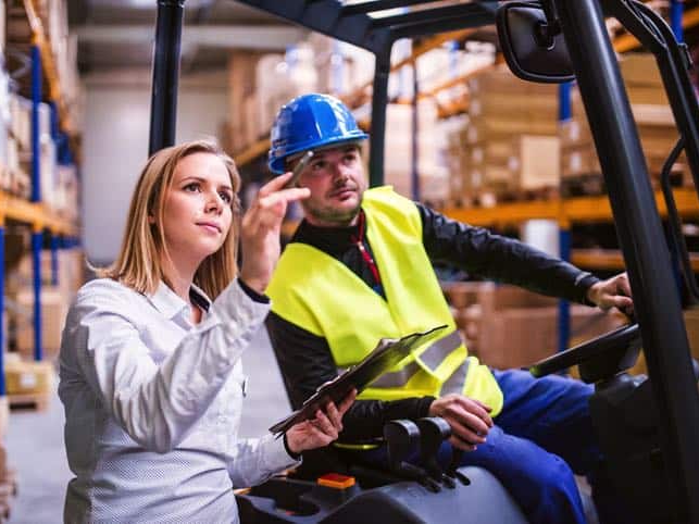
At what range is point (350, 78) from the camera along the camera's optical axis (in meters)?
10.4

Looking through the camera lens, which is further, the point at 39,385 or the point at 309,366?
the point at 39,385

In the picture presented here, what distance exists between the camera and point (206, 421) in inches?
73.4

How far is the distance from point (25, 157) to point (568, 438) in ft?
18.8

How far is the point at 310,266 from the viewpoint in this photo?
2678 mm

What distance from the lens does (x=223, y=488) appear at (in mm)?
1893

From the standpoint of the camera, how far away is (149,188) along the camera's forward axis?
74.0 inches

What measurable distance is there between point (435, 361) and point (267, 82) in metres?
10.5

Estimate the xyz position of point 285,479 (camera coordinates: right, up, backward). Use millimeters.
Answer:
(-185, -629, -2399)

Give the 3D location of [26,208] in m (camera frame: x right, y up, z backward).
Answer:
(-2.47, 0.41, -6.32)

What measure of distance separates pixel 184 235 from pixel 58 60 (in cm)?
767

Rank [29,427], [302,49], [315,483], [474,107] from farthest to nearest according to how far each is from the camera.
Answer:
[302,49]
[474,107]
[29,427]
[315,483]

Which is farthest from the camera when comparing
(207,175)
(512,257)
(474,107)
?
(474,107)

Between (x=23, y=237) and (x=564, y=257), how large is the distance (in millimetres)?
6255

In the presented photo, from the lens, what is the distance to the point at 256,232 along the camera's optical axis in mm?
1481

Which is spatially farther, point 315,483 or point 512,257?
point 512,257

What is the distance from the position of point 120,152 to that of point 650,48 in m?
20.5

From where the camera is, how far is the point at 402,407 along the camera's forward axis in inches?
92.0

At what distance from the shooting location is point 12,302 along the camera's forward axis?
821 cm

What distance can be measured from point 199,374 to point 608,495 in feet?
4.17

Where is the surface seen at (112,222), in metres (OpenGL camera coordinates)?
(-6.00, 1.00, -20.94)

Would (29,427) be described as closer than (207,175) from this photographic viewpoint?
No

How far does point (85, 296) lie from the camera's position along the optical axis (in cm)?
173
